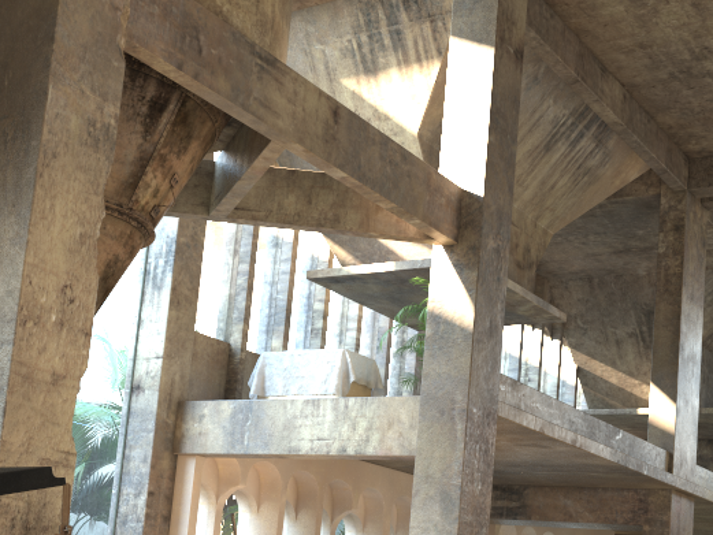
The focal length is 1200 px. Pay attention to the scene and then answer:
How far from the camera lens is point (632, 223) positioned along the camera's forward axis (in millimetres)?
22237

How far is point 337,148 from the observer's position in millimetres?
11875

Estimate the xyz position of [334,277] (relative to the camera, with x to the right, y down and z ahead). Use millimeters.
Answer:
(-318, 150, 17355)

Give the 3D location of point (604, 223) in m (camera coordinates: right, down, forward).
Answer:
(4.48, -0.76, 22.37)

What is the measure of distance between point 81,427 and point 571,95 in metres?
42.4

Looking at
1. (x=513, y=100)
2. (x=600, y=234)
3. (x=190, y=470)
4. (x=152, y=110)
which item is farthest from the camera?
(x=600, y=234)

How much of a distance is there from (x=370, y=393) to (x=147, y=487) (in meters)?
3.20

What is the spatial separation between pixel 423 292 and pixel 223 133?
5633mm

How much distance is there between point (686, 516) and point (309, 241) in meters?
39.8

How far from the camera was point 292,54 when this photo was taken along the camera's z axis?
55.8 feet

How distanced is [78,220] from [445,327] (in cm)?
661

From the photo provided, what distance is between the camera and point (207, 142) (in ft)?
38.8

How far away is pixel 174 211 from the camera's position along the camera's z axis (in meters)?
13.6

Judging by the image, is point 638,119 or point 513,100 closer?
point 513,100

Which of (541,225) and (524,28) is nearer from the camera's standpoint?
(524,28)

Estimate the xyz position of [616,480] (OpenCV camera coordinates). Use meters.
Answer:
(4.04, 3.32, 18.64)

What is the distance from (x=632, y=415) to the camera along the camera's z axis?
1025 inches

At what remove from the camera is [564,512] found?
19.9 metres

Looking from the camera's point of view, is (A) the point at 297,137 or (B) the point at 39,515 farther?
(A) the point at 297,137

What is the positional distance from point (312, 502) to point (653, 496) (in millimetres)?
5533

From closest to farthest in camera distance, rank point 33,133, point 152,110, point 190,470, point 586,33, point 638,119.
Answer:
point 33,133 < point 152,110 < point 190,470 < point 586,33 < point 638,119

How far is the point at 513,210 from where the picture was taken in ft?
61.8

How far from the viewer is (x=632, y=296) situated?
25.5m
